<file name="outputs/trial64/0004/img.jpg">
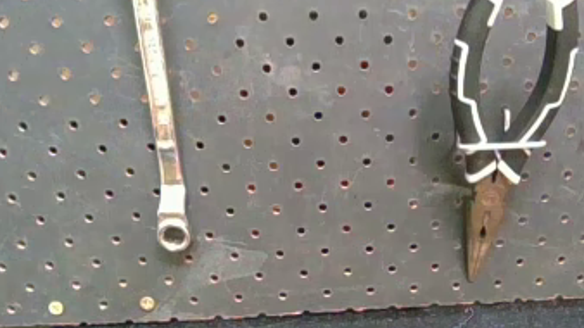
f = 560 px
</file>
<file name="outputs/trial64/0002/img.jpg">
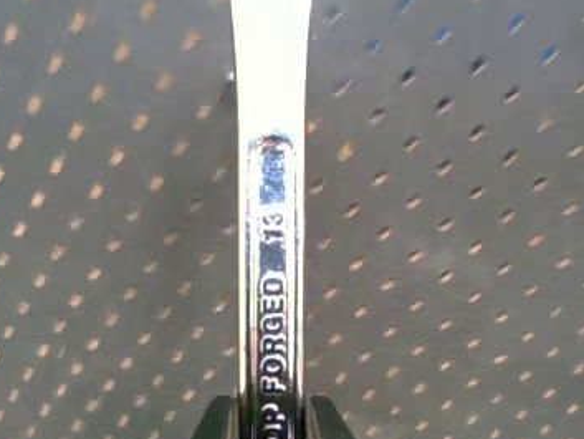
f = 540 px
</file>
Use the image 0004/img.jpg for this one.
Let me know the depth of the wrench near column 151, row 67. 299 millimeters
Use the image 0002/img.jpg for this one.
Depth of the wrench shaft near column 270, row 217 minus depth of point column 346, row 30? -113 millimeters
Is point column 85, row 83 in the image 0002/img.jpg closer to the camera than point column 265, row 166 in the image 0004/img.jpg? yes
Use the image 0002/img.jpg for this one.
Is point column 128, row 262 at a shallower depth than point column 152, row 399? yes
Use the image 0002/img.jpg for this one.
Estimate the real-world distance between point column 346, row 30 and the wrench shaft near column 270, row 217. 134 millimeters
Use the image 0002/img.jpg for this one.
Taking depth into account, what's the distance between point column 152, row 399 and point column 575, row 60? 240 millimeters
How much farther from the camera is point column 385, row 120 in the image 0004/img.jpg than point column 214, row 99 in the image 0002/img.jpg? 102 millimeters
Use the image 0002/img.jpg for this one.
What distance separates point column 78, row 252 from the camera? 230 millimeters
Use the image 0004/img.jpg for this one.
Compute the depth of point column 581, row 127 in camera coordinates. 300 millimeters
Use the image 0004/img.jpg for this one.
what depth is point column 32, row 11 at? 307 millimeters
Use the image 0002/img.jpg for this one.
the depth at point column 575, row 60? 205 millimeters
